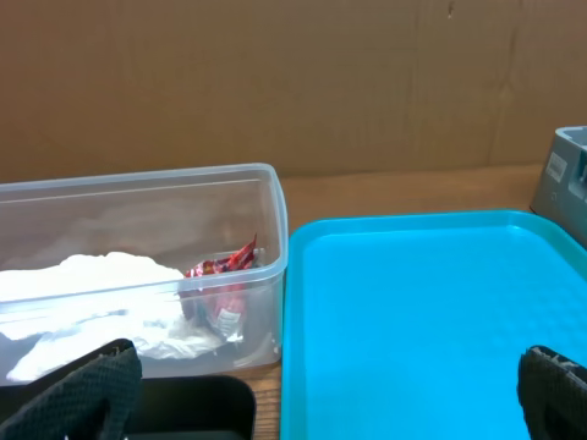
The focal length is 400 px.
From where the picture was taken, the surface at <553, 342> is about 29.4 centimeters away.
The nearer to the camera, of the surface at <44, 240> and the surface at <234, 302>, is the surface at <234, 302>.
From the lens, the surface at <98, 207> is about 40.3 centimeters away.
The distance from the camera to the surface at <322, 379> is 28.7 centimeters.
